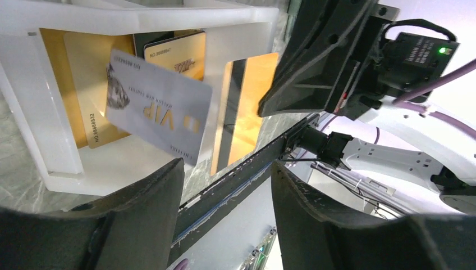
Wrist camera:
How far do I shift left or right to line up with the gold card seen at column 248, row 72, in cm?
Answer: 1.3 centimetres right
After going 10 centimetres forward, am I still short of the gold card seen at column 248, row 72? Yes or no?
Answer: No
